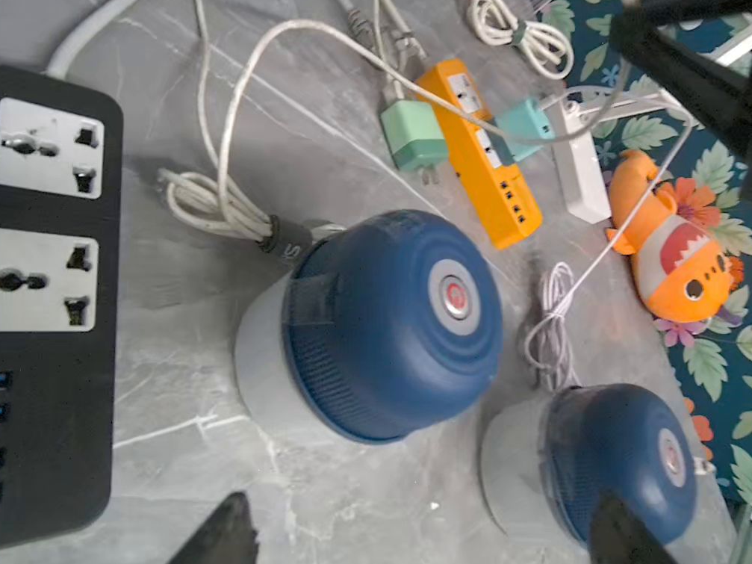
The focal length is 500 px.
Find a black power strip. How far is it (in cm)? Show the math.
Position in the image: (15, 472)
Opposite edges: (6, 545), (67, 82)
Span in the image = √((67 − 6)² + (545 − 82)²) = 467 px
True span ≈ 15.7 cm
Depth = focal length × true span / span in the image = 500 × 15.7 / 467 = 16.8 cm
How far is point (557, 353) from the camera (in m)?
0.441
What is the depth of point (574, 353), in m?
0.480
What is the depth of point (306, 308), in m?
0.193
